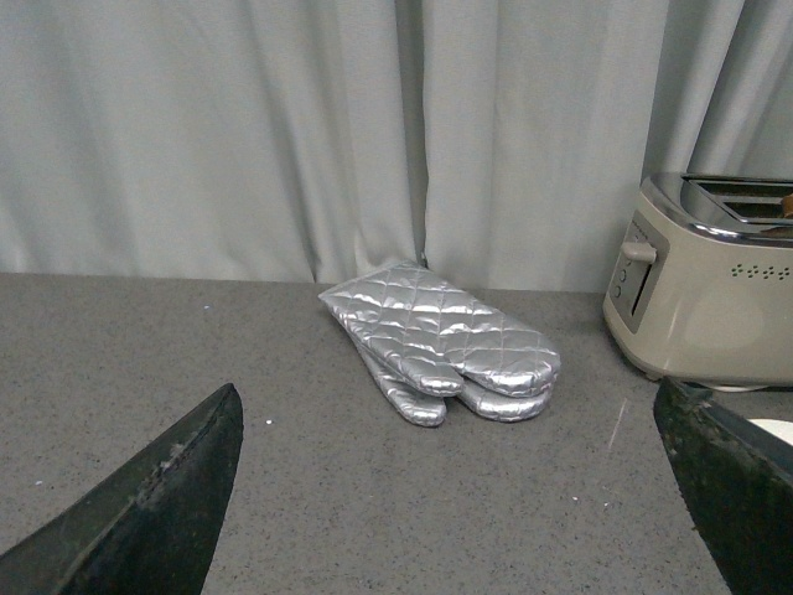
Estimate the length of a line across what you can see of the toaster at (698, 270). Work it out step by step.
Real size ≈ 22.1 cm
Edges: (698, 176), (698, 381)
Size in pixels = 381 - 176 = 205 px
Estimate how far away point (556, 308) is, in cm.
65.5
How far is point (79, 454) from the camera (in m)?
0.433
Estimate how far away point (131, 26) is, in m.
0.522
